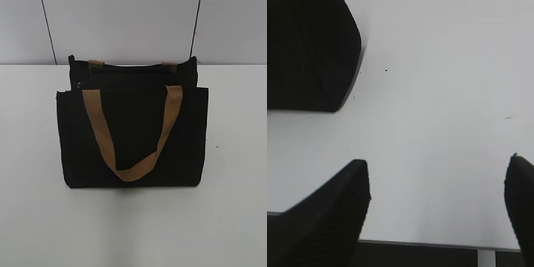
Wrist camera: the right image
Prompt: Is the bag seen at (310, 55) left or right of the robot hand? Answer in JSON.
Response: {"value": "left"}

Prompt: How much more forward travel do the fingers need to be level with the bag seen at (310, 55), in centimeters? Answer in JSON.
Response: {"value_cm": 24.7}

